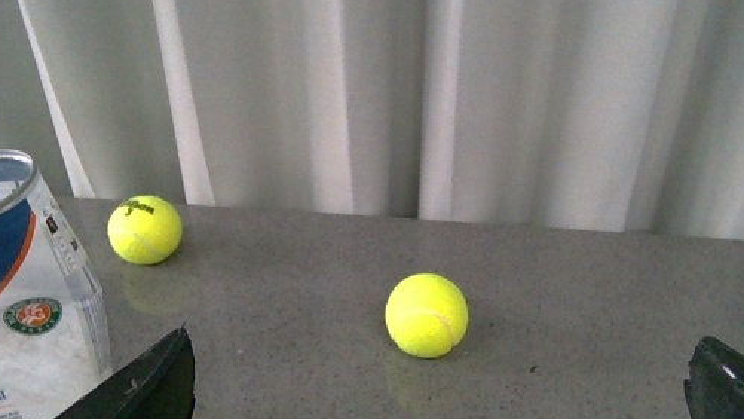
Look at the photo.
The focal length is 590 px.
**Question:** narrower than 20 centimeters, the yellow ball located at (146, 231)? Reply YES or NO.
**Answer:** YES

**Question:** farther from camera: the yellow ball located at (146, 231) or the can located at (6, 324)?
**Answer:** the yellow ball

